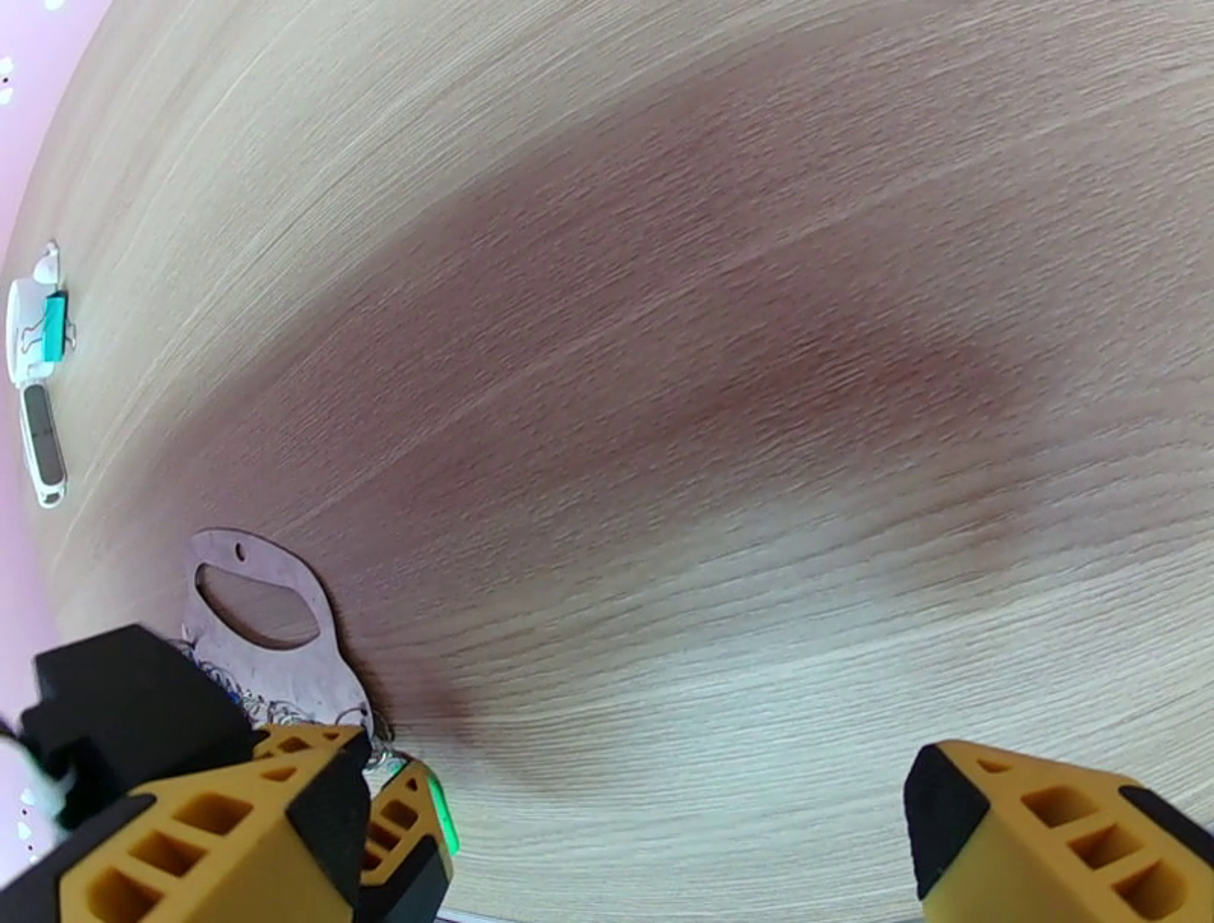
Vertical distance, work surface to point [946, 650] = 0 centimeters.
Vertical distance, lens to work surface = 14 centimeters.
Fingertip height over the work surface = 7 centimeters.
